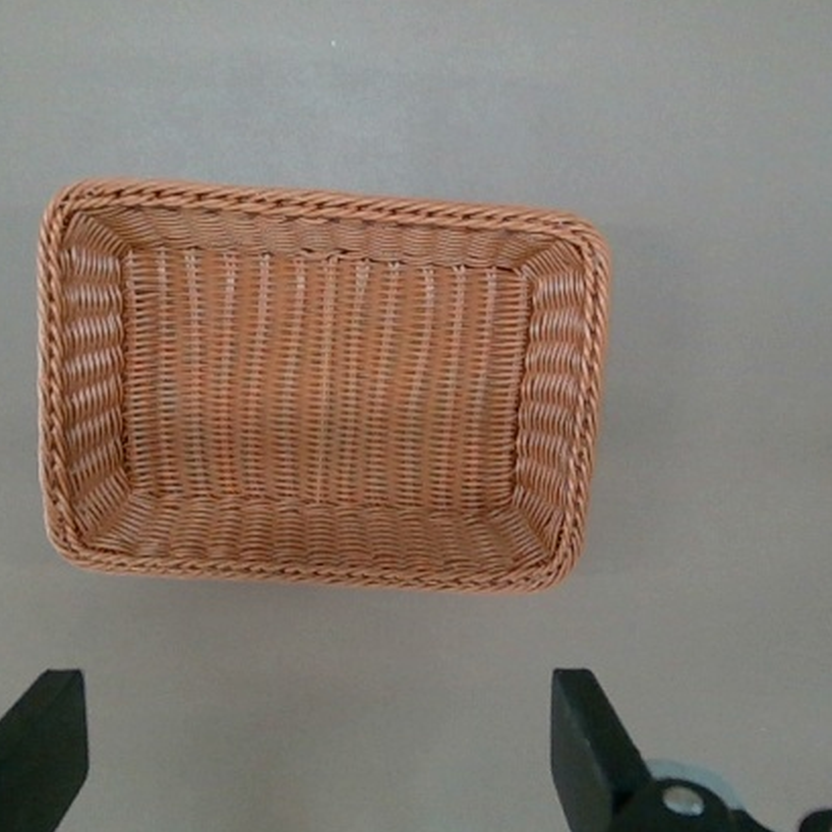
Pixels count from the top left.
Prompt: Looking at the picture, what's the actual width of the basket at (304,385) (cm)?
Response: Roughly 24.1 cm

Prompt: Length of the basket at (304,385) (cm)?
Response: Roughly 33.8 cm

Prompt: Let me know the depth of the basket at (304,385). Report lengths in cm.
Response: Roughly 54.0 cm

